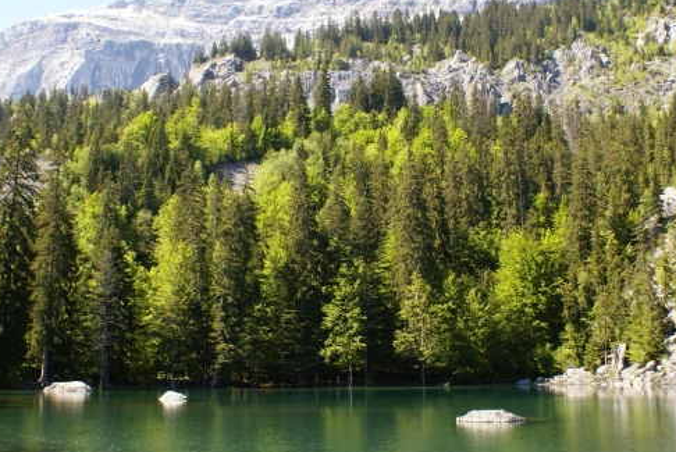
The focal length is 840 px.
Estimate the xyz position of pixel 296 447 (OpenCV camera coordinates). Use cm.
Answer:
(-167, 893, 3420)

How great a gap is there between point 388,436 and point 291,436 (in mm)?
4450

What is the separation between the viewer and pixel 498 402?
207ft

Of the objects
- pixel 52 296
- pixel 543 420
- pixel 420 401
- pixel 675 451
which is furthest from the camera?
pixel 52 296

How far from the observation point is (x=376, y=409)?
5691 cm

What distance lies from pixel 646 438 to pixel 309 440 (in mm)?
14361

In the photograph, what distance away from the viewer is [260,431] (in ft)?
133

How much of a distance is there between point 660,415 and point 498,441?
58.6ft

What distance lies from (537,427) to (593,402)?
2241 centimetres

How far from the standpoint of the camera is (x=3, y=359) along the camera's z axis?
7620 centimetres

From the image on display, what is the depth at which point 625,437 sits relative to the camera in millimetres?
37003

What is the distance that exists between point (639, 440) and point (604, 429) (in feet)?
16.6

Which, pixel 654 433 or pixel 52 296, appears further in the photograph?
pixel 52 296

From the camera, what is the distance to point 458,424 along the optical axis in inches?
1722

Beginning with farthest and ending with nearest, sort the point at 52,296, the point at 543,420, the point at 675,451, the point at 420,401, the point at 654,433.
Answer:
the point at 52,296, the point at 420,401, the point at 543,420, the point at 654,433, the point at 675,451

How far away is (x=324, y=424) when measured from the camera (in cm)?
4472

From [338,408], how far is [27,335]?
116 feet

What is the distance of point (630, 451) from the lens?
32.1 m

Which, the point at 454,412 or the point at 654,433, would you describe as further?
the point at 454,412

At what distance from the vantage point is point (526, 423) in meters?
44.0

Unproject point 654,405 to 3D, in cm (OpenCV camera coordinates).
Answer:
(2134, 1210, 5761)

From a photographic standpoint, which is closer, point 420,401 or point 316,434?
point 316,434

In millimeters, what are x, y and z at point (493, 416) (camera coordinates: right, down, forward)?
(8112, 9974, 44552)
